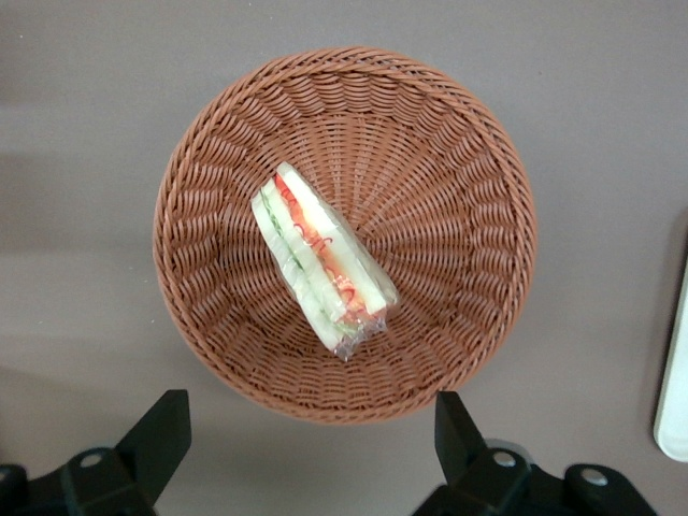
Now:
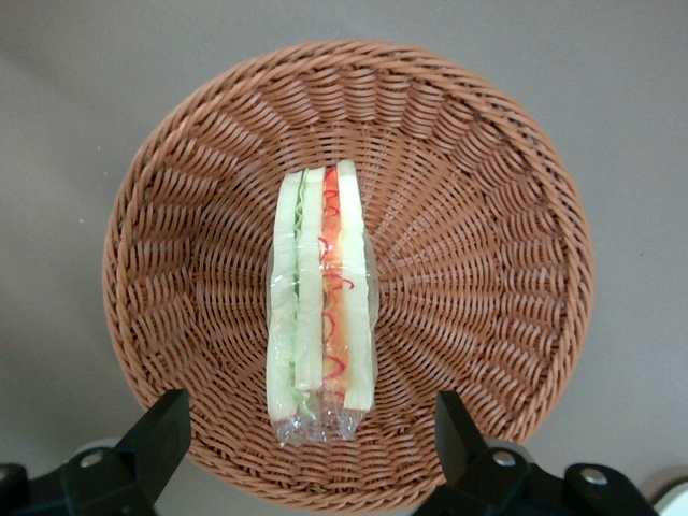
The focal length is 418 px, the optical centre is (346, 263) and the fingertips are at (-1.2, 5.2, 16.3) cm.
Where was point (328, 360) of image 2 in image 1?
[343, 294]
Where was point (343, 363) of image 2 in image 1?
[352, 289]
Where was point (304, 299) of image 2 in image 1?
[306, 267]
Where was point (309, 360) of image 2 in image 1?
[331, 301]
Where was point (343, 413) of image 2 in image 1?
[370, 318]
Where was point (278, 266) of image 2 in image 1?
[280, 259]
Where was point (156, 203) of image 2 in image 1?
[182, 246]
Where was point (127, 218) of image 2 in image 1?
[166, 266]
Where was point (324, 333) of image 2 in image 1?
[331, 280]
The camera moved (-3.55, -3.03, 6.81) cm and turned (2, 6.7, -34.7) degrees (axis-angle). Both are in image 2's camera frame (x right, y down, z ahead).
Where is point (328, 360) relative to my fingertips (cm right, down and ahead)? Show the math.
In image 1: (343, 294)
Lens distortion: small
Corrected for the turn = (343, 294) rotated by (-2, -6.7, 34.7) degrees = (275, 286)
Disparity in y = 286 - 360 = -74 px
Pixels from centre = 286 - 263 = 23 px
Depth = (focal length × move down - pixels from centre × move ahead) / disparity = (418 × (-3.03) - 23 × 6.81) / (-74) = (-1266.54 - 156.63) / (-74) = -1423.17 / (-74) = 19.2 cm
Right of the camera = (x - centre x) × depth / focal length = (328 - 346) × 19.2 / 418 = -0.8 cm
Down from the camera = (y - centre y) × depth / focal length = (360 - 263) × 19.2 / 418 = 4.5 cm
Offset = (right, down, depth) - fingertips = (-0.8, 4.5, 19.2) - (-1.2, 5.2, 16.3) = (0.4, -0.7, 2.9) cm
Would the fingertips close on that exact spot? no
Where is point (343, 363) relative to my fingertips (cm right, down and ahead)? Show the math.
In image 1: (352, 289)
Lens distortion: small
Corrected for the turn = (352, 289) rotated by (-2, -6.7, 34.7) degrees = (285, 287)
Disparity in y = 287 - 363 = -76 px
Pixels from centre = 287 - 263 = 24 px
Depth = (focal length × move down - pixels from centre × move ahead) / disparity = (418 × (-3.03) - 24 × 6.81) / (-76) = (-1266.54 - 163.44) / (-76) = -1429.98 / (-76) = 18.8 cm
Right of the camera = (x - centre x) × depth / focal length = (343 - 346) × 18.8 / 418 = -0.1 cm
Down from the camera = (y - centre y) × depth / focal length = (363 - 263) × 18.8 / 418 = 4.5 cm
Offset = (right, down, depth) - fingertips = (-0.1, 4.5, 18.8) - (-1.2, 5.2, 16.3) = (1.1, -0.7, 2.5) cm
Would the fingertips close on that exact spot? no
